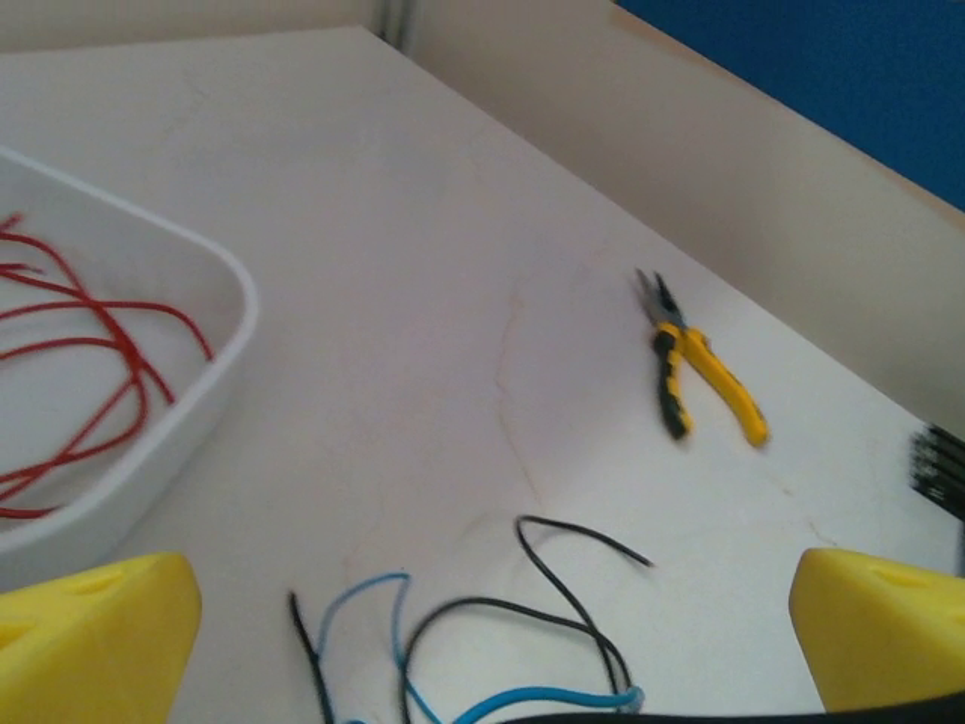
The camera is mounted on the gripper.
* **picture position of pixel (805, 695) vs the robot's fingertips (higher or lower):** Lower
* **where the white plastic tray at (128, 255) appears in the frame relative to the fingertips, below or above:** Above
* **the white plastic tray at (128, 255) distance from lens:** 11.0 inches
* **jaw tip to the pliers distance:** 13.8 inches
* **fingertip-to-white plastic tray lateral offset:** Left: 6.7 inches
